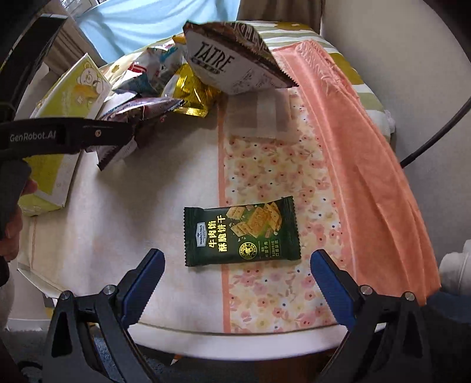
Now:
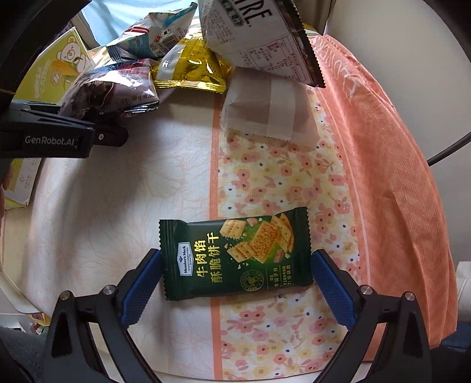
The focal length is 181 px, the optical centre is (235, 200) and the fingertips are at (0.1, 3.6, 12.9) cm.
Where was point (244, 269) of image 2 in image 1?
[242, 241]
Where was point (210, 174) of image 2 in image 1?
[218, 168]
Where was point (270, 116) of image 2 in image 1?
[258, 122]
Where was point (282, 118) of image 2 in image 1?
[267, 122]
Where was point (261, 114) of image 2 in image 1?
[251, 121]
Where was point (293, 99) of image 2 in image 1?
[274, 107]
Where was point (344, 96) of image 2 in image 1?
[323, 95]
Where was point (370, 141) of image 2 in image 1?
[341, 129]
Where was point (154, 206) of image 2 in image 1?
[178, 195]
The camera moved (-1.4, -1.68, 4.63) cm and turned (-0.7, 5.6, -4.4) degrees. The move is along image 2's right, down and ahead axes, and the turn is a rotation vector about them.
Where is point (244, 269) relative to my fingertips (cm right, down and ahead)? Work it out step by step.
Same point in image 1: (242, 241)
Lens distortion: too large to triangulate
Estimated depth ~ 10.6 cm
Right of the camera ~ 0.6 cm
Down from the camera ~ 4.2 cm
From the fingertips = (right, down, depth) - fingertips = (0.6, 4.2, 10.6) - (0.1, 3.6, 12.9) = (0.5, 0.6, -2.3) cm
Between the fingers? yes
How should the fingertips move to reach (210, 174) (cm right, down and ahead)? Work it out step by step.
Same point in image 1: (218, 168)
Lens distortion: small
Corrected for the turn = (218, 168) rotated by (0.7, -5.6, 4.4) degrees = (203, 163)
Disparity in y = 163 - 174 = -11 px
Pixels from centre = 163 - 200 = -37 px
Depth = (focal length * move down - pixels from centre * move ahead) / disparity = (181 * (-1.68) - (-37) * 4.63) / (-11) = (-304.08 - (-171.31)) / (-11) = -132.77 / (-11) = 12.1 cm
Right of the camera = (x - centre x) * depth / focal length = (210 - 235) * 12.1 / 181 = -1.7 cm
Down from the camera = (y - centre y) * depth / focal length = (174 - 200) * 12.1 / 181 = -1.7 cm
From the fingertips = (right, down, depth) - fingertips = (-1.7, -1.7, 12.1) - (0.1, 3.6, 12.9) = (-1.8, -5.3, -0.8) cm
Between the fingers? no
